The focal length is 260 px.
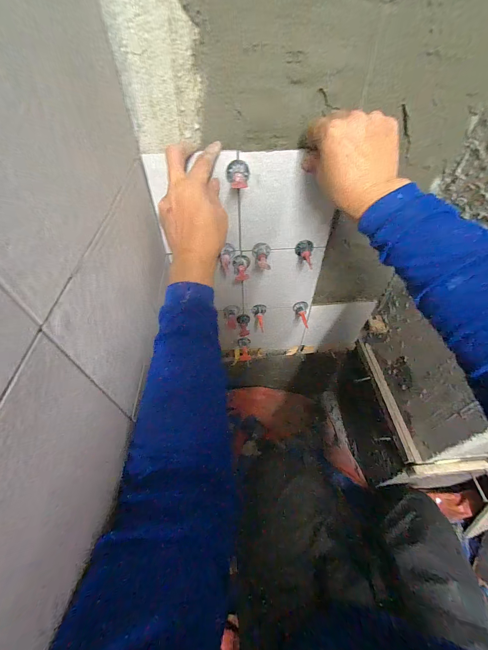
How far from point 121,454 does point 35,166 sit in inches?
9.04

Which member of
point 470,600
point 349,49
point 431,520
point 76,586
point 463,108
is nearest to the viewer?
point 76,586

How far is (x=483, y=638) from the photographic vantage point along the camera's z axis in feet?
1.326

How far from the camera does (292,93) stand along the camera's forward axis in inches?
12.21

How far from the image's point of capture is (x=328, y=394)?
3.035 ft

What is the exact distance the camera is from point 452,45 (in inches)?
11.55

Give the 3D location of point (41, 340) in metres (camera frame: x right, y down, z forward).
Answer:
(-0.119, 0.009, 0.151)

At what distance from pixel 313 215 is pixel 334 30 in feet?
0.644

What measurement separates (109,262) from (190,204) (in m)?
0.116

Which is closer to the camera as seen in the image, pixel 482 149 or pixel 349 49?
pixel 349 49

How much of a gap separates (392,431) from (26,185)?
689 millimetres

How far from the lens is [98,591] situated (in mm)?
178

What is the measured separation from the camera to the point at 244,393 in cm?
90.6

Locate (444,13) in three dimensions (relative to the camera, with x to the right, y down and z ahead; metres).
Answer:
(0.210, -0.328, 0.272)

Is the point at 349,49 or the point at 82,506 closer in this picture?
the point at 82,506

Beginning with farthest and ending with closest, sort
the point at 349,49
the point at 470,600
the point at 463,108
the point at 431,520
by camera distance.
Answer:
1. the point at 431,520
2. the point at 470,600
3. the point at 463,108
4. the point at 349,49

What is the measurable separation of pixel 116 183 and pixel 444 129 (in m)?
0.445

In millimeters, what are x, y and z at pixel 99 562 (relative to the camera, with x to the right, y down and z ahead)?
(-103, 171, 185)

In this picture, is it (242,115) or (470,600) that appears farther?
(470,600)

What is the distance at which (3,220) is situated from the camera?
129mm

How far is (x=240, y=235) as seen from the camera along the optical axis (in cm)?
43.1

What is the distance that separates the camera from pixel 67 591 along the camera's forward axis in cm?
15.8

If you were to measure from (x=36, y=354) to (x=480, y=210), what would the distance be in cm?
52.3
